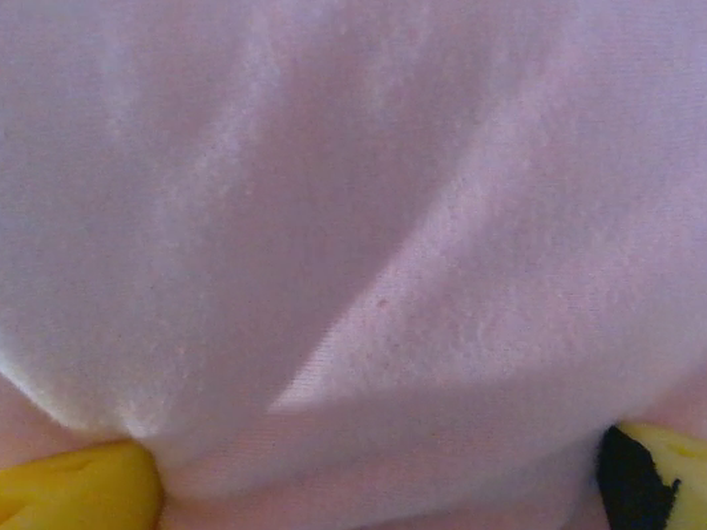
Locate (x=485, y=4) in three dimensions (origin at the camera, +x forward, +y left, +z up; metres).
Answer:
(0.067, -0.017, 0.034)

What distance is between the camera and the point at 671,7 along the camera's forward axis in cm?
6.7

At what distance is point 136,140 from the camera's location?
72mm

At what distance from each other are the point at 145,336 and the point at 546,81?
0.222 ft

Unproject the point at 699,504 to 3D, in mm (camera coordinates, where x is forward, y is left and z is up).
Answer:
(65, -44, -30)

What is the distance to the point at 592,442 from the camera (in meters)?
0.087

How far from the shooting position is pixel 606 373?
81mm

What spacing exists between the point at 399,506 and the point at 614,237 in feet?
0.176

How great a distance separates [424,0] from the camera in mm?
66

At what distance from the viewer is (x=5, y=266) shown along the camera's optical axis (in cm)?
7.4

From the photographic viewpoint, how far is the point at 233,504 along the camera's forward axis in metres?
0.087

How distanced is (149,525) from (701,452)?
0.091 metres

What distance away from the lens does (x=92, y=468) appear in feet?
0.261

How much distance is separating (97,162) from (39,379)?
33mm

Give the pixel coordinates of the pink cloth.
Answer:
(376, 203)
